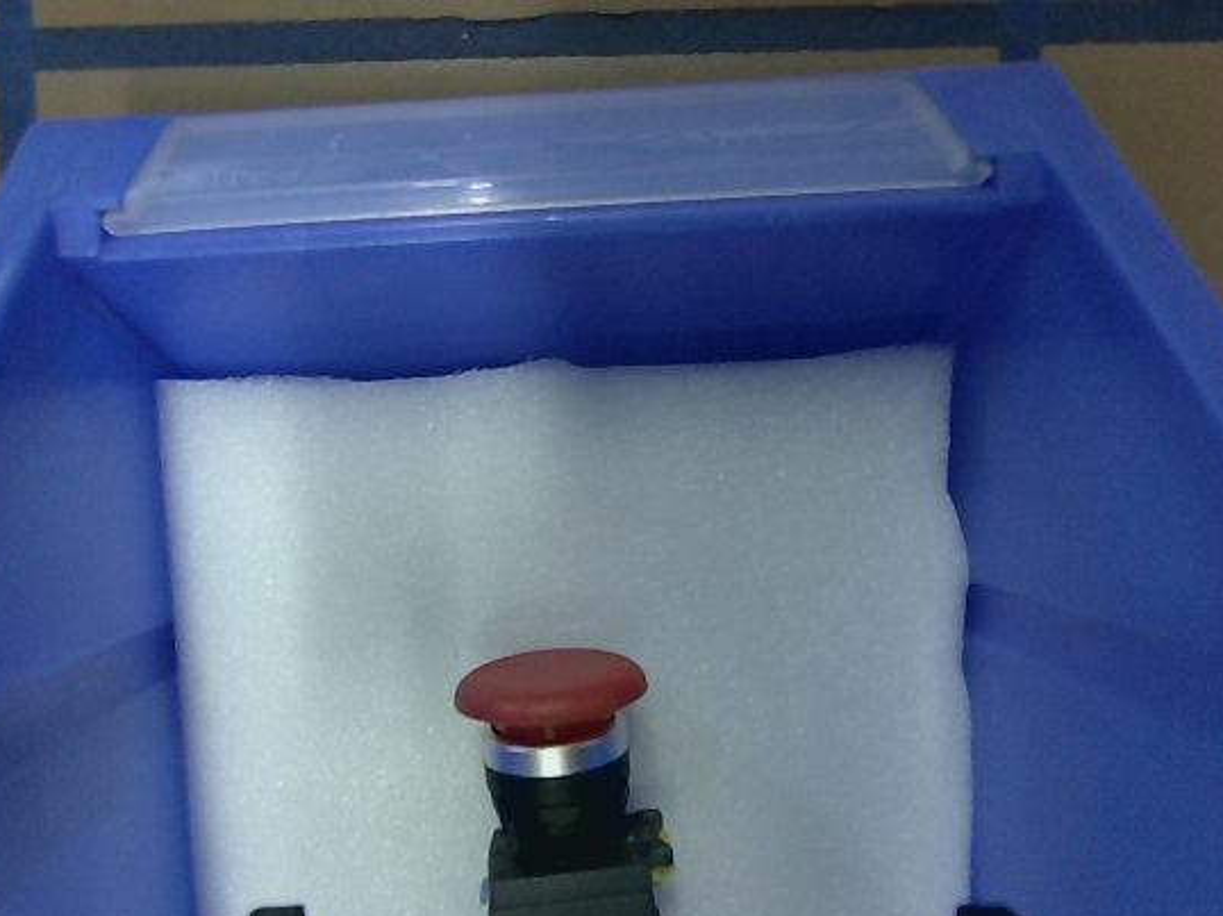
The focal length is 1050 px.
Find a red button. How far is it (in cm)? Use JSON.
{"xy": [555, 694], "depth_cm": 19.7}
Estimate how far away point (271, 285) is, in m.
0.20
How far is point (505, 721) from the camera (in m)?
0.20
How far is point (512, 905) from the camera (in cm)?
19.9
